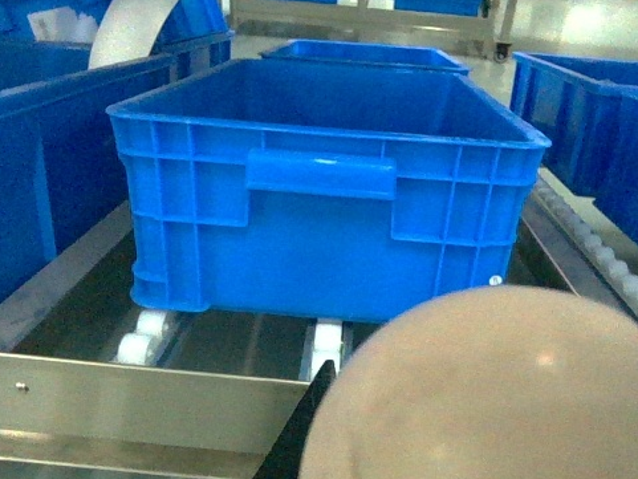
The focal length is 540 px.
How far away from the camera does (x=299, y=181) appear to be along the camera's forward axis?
37.1 cm

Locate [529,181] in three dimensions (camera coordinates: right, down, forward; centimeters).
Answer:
(14.8, -4.1, 37.2)

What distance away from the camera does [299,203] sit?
0.39 meters

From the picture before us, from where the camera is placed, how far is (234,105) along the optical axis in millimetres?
731

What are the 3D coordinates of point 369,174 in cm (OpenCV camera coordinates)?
(3.4, -4.4, 36.2)

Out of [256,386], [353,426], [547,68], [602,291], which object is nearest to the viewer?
[353,426]

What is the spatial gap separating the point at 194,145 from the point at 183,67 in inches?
20.06

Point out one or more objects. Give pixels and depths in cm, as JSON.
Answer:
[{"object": "tray", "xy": [430, 239], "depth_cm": 39.3}]

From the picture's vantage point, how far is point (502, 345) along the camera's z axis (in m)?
0.08

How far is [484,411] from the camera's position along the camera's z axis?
7.4 cm

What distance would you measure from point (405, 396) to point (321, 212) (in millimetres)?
319

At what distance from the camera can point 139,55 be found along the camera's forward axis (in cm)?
70.5

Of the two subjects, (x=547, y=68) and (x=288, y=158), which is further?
(x=547, y=68)

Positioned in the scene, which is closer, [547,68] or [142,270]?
[142,270]

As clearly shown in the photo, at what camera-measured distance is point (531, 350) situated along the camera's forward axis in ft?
0.26

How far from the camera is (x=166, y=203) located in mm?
410

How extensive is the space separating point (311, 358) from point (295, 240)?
9.3cm

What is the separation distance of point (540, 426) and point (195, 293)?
388 millimetres
